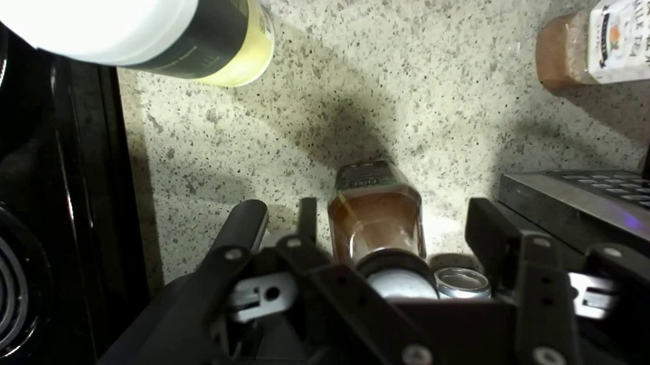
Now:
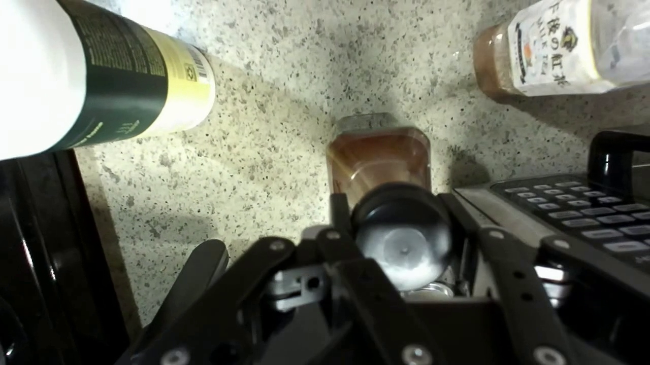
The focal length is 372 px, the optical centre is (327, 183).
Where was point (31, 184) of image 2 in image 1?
[80, 120]
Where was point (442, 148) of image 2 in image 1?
[492, 134]
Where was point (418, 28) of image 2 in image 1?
[485, 11]
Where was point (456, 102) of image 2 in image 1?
[513, 89]
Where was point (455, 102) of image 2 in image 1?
[511, 89]
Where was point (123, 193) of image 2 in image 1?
[164, 145]
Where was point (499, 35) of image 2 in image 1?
[574, 23]
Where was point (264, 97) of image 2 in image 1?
[321, 62]
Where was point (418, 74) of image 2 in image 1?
[479, 57]
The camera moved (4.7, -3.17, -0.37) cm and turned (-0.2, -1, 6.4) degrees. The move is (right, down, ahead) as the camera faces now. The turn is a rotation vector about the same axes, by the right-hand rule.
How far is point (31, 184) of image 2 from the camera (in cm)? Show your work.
Same point in image 1: (80, 120)
Lens distortion: small
Corrected for the turn = (80, 120) rotated by (0.2, 1, -6.4) degrees = (84, 147)
Parallax in x = 84 - 31 = 53 px
Pixels from centre = 84 - 327 = -243 px
Depth = (focal length * move right - pixels from centre * move ahead) / parallax = (372 * 4.7 - (-243) * (-0.37)) / 53 = (1748.4 - 89.91) / 53 = 1658.49 / 53 = 31.3 cm
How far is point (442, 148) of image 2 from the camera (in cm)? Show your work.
Same point in image 1: (492, 134)
Lens distortion: small
Corrected for the turn = (492, 134) rotated by (0.2, 1, -6.4) degrees = (493, 114)
Parallax in x = 493 - 442 = 51 px
Pixels from centre = 493 - 327 = 166 px
Depth = (focal length * move right - pixels from centre * move ahead) / parallax = (372 * 4.7 - 166 * (-0.37)) / 51 = (1748.4 - (-61.42)) / 51 = 1809.82 / 51 = 35.5 cm
